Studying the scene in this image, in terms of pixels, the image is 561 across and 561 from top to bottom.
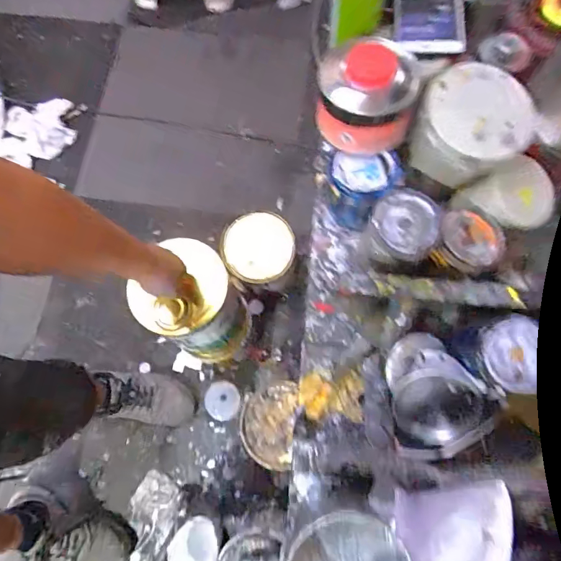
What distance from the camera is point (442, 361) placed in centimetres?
47.3

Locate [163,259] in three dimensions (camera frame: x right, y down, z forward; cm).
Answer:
(-16.7, -3.0, 60.9)

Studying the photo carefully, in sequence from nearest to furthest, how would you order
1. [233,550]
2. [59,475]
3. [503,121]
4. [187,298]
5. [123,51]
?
[503,121], [187,298], [233,550], [59,475], [123,51]

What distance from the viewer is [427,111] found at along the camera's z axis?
0.442 metres

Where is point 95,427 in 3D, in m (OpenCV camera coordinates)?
(-0.443, 0.351, 1.018)

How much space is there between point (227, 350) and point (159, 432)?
337 millimetres

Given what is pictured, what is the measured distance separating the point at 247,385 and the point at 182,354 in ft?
0.602

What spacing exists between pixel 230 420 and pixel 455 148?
813 millimetres

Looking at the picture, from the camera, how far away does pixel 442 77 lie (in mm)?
448

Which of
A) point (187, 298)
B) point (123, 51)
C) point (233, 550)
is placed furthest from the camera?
point (123, 51)

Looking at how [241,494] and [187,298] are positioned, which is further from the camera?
[241,494]

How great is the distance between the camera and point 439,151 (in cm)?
45.2

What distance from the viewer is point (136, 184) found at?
1.309 m

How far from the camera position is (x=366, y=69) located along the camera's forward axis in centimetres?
44.5

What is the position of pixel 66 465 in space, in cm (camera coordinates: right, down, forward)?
(-50.0, 43.2, 99.6)

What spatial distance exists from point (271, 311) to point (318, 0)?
2.732ft

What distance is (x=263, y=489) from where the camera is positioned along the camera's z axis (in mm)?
998

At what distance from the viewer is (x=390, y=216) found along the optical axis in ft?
1.495

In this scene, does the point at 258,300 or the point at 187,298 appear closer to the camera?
the point at 187,298

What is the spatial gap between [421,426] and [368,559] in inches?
6.21

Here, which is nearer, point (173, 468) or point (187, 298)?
point (187, 298)

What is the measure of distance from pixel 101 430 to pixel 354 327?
0.786 metres

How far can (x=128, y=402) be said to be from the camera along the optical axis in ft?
3.123
